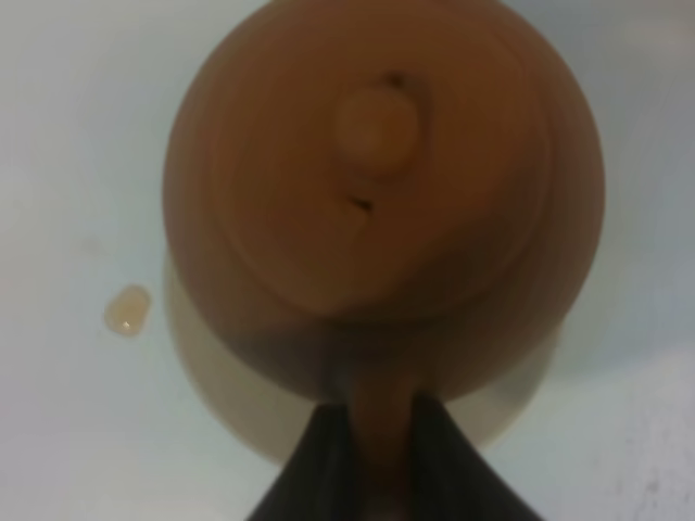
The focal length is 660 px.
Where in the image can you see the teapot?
(380, 185)

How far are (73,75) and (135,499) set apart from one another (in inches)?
5.28

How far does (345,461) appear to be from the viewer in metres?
0.10

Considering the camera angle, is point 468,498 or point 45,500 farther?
point 45,500

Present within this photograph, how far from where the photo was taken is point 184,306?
0.20 m

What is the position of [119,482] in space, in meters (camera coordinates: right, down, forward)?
(-0.073, 0.070, 0.213)

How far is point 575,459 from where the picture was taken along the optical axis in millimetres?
204

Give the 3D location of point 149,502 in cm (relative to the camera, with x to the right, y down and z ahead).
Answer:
(-6.4, 7.6, 21.2)

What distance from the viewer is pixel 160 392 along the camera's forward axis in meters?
0.21

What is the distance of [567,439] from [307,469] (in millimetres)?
135

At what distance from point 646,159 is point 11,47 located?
19.7cm

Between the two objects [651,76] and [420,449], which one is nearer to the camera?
[420,449]

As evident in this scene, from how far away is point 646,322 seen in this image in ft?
0.66

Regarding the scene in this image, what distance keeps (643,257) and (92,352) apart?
172 mm

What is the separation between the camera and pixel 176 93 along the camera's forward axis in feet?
0.66

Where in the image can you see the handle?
(375, 435)

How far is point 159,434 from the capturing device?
0.21m

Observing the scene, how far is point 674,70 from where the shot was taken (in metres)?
0.20
